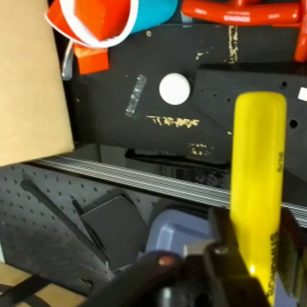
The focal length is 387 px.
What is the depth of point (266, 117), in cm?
14.2
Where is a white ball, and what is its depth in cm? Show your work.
Pixel: (174, 89)
Opposite edges: (174, 73), (174, 105)
Size in pixels = 105 - 73 = 32 px
True size ~ 4.1 cm
Depth = focal length * true size / size in pixels = 387 * 4.1 / 32 = 49.6 cm
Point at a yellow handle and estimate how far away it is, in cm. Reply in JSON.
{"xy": [257, 169], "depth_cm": 14.5}
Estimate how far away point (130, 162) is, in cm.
61.9
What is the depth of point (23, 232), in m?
0.715
